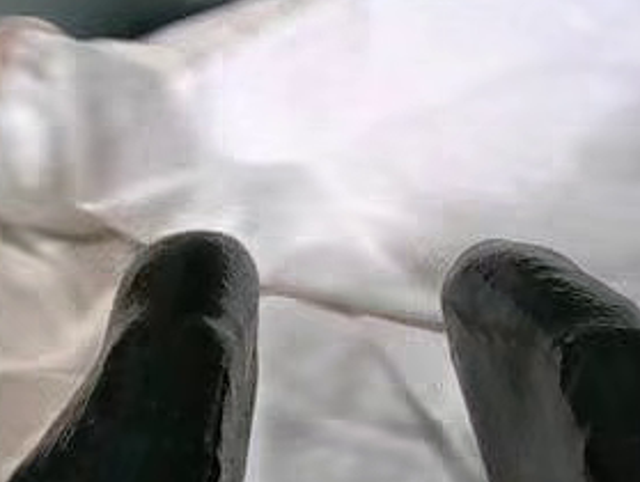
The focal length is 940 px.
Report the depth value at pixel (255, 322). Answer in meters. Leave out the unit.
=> 0.099
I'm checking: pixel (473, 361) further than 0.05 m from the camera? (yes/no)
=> yes
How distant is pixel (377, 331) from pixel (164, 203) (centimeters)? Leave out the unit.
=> 4.5
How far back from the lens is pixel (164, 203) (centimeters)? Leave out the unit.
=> 17.0
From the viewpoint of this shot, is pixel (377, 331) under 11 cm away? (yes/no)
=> no
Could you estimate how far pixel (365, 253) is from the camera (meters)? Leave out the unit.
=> 0.169
